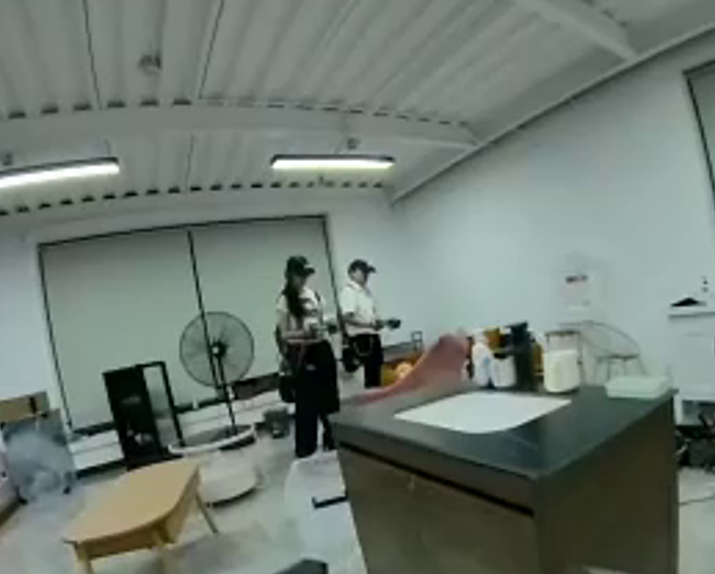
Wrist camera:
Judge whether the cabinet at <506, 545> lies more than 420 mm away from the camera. Yes
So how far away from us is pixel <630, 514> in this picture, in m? Estimated at 0.560 m.
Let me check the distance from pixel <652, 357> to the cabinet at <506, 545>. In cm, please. Roughly 309.9 cm.
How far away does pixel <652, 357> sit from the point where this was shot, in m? That's 2.783 m.
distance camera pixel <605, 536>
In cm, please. Maybe 52.5 cm.
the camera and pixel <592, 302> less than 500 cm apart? Yes
